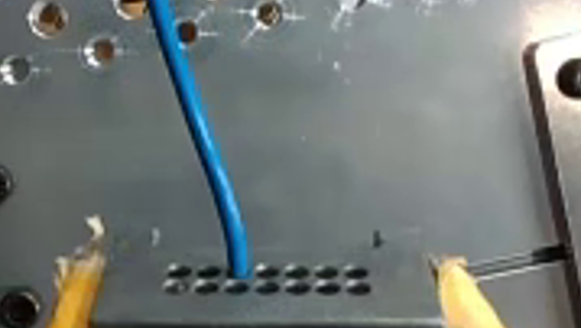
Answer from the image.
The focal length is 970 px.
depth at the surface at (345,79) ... 0.229 m
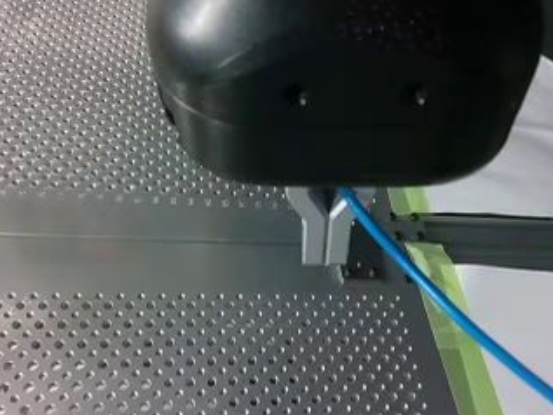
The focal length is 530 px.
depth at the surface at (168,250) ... 0.578 m
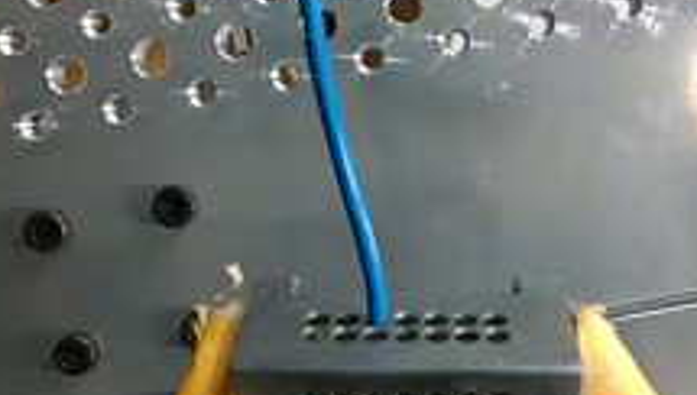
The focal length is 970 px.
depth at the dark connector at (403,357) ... 0.115 m
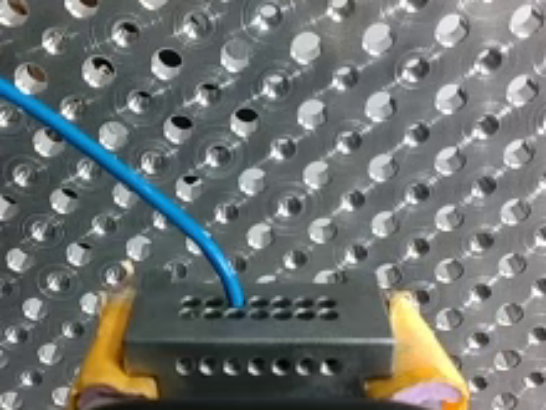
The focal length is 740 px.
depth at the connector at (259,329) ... 0.116 m
